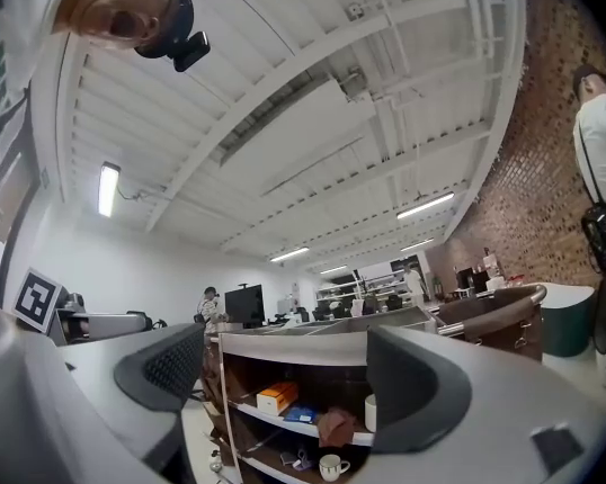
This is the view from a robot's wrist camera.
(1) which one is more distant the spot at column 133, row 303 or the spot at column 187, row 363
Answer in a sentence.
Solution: The farther one is the spot at column 133, row 303.
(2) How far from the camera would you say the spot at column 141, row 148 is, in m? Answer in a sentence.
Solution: It's about 1.30 metres away.
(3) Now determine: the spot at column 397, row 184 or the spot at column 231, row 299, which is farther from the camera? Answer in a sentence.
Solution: I think the spot at column 231, row 299.
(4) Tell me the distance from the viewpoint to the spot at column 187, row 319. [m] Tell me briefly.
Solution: 2.80 metres.
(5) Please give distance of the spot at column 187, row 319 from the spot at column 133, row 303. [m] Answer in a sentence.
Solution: They're about 1.10 metres apart.
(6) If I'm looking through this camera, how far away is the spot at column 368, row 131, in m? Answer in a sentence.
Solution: I'd say 1.82 metres.
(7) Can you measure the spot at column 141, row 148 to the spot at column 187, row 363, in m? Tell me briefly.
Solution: Close to 2.47 metres.
